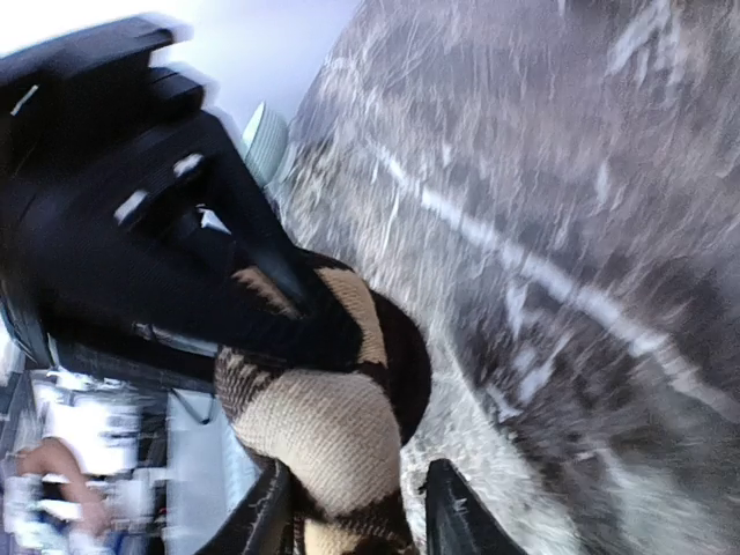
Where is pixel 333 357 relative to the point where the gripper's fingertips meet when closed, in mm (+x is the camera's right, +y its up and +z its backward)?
(-7, 33, -1)

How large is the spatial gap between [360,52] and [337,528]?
16.59 inches

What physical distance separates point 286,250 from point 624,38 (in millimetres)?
158

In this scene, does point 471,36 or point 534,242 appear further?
point 471,36

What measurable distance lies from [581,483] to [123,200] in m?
0.145

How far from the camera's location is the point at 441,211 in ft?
0.638

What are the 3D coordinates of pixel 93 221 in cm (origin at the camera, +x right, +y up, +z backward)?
(-5.3, 1.1, -6.6)

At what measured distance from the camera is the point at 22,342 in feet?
0.298

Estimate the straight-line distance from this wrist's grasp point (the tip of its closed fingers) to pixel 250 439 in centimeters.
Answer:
3.0

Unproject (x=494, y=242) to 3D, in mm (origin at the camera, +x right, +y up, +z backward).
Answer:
(56, 15, -159)

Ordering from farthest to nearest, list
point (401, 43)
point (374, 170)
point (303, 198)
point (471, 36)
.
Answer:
1. point (303, 198)
2. point (401, 43)
3. point (374, 170)
4. point (471, 36)

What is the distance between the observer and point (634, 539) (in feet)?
0.247

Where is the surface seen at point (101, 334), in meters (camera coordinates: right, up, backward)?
(-0.065, -0.014, -0.085)

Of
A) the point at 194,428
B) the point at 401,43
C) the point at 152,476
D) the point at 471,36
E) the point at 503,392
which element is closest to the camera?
the point at 503,392

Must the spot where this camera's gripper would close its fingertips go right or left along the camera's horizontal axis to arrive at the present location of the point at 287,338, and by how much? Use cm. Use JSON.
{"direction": "left", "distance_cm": 1.7}

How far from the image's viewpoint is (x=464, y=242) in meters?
0.174

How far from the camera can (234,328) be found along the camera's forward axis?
82 mm

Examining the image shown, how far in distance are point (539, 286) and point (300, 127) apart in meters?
0.419

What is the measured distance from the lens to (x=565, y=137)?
13.7 cm

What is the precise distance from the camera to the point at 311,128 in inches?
16.87

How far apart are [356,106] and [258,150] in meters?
0.121

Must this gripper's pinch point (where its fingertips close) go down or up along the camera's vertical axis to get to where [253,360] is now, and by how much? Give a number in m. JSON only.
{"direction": "up", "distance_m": 0.033}

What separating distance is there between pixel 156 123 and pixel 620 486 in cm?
16.5

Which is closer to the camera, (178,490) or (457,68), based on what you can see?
(457,68)

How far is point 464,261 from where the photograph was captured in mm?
171

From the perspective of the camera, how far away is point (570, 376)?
113mm
